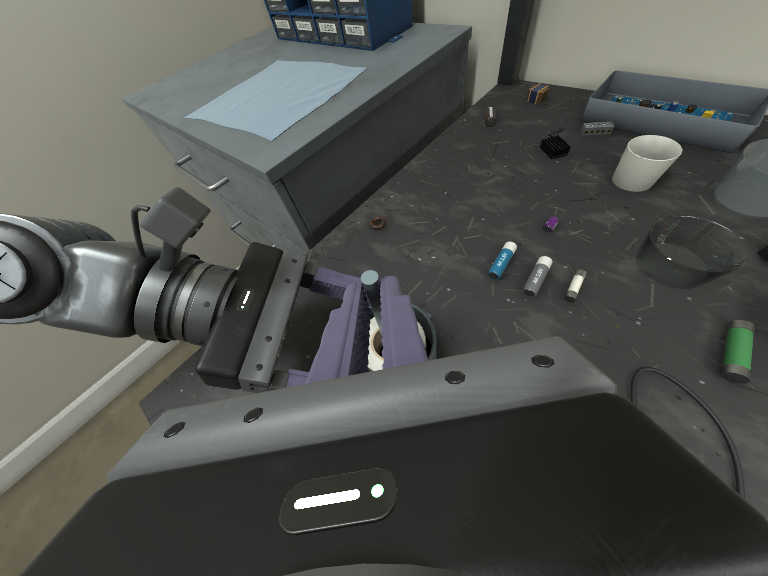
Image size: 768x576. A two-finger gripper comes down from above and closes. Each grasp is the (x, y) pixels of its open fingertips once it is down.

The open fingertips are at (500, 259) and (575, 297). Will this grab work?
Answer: No

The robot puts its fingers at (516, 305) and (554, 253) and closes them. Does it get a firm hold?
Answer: Yes

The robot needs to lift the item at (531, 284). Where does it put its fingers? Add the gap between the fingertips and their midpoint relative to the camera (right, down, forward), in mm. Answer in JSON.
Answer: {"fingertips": [[519, 272], [553, 285]], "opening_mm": 36, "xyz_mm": [166, -10, 303]}

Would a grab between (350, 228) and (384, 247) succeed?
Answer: No

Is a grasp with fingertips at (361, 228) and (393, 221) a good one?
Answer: Yes

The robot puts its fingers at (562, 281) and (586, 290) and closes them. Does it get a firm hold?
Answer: Yes

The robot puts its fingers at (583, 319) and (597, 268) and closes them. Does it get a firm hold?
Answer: No

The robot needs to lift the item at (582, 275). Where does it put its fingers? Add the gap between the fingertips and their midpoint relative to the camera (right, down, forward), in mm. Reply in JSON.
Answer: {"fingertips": [[557, 281], [590, 293]], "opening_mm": 31, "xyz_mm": [199, -1, 292]}

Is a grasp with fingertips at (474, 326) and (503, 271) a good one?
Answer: No

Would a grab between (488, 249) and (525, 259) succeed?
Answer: Yes

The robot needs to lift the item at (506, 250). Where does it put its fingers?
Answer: [[487, 257], [517, 269]]

